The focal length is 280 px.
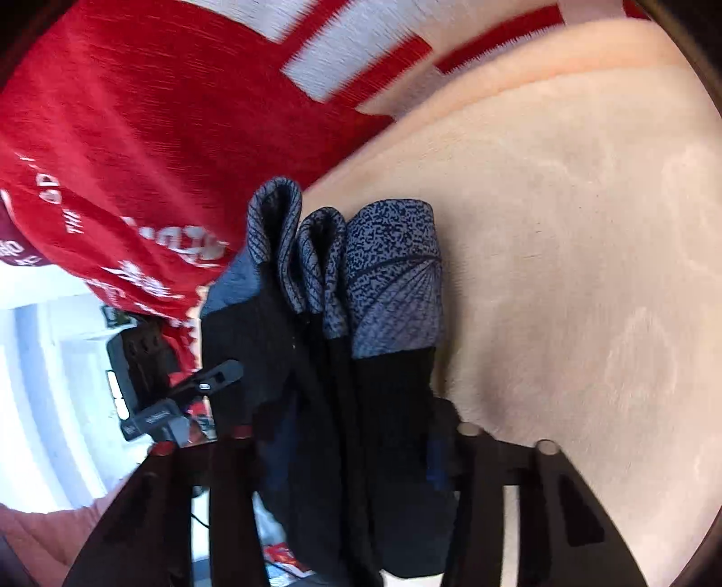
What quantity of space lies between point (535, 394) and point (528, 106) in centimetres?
11.9

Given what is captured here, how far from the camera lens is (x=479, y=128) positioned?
95mm

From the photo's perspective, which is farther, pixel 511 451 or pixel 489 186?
pixel 489 186

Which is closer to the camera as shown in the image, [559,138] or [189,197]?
[559,138]

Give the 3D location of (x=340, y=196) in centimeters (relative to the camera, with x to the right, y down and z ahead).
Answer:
(-1.0, -7.6, 17.6)

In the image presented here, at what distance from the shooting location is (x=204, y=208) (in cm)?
22.2

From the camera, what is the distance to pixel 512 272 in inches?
3.79

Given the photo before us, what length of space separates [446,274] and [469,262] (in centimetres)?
1.3

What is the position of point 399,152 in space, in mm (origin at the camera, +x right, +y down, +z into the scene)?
(25, -85, 133)

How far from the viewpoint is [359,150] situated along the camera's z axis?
158mm

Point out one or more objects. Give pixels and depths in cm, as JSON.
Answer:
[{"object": "pants", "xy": [393, 384], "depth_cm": 9.7}, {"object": "cream blanket", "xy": [564, 271], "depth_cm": 7.9}]

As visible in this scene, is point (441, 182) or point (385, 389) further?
point (441, 182)

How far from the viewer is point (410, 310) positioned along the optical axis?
95 millimetres

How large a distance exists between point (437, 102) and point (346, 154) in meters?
0.079

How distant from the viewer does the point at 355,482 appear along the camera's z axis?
91 millimetres

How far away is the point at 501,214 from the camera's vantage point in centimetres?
9.7

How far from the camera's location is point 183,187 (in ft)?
0.591

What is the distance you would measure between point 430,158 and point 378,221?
0.183 ft
